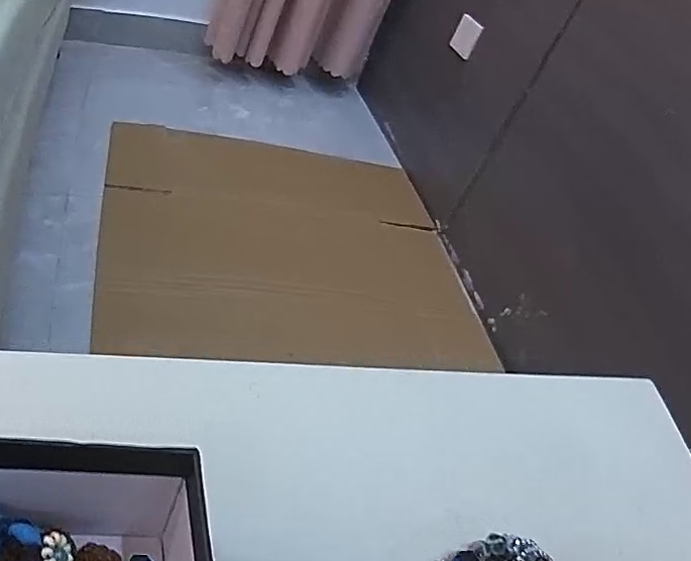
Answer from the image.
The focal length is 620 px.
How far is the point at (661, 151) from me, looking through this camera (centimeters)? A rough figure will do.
I'd say 83 centimeters.

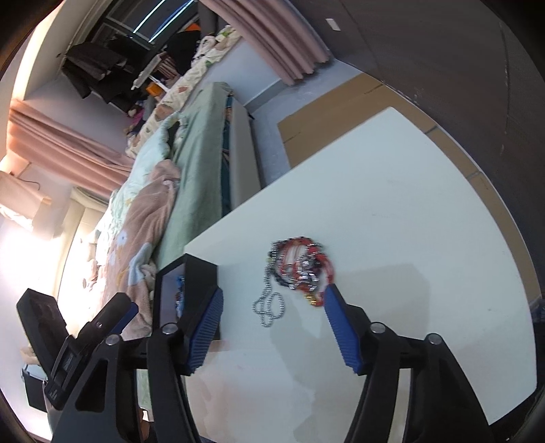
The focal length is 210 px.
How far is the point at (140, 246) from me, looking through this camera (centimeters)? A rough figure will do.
I'd say 49 centimeters.

